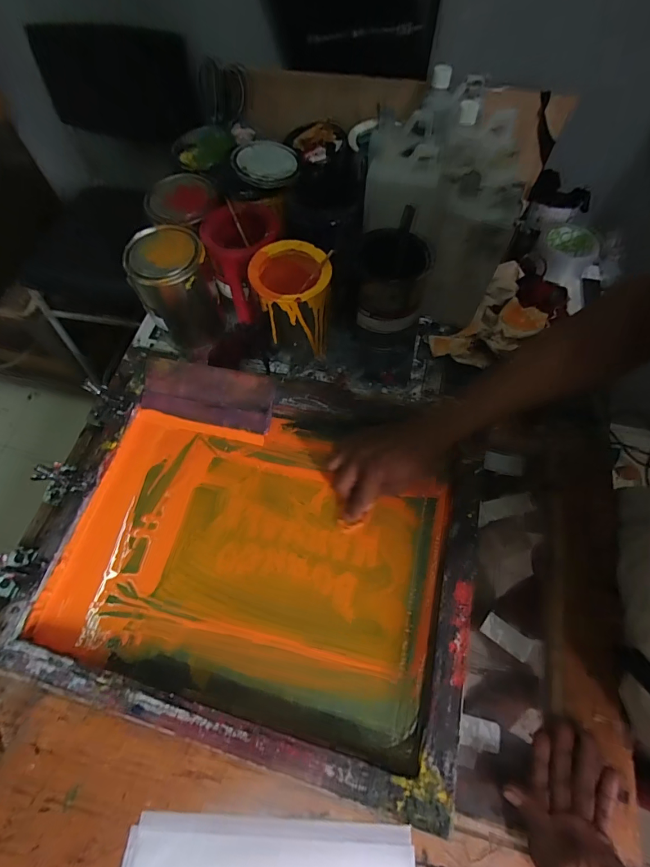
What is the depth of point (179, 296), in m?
0.558
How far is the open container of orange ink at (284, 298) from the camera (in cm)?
59.7
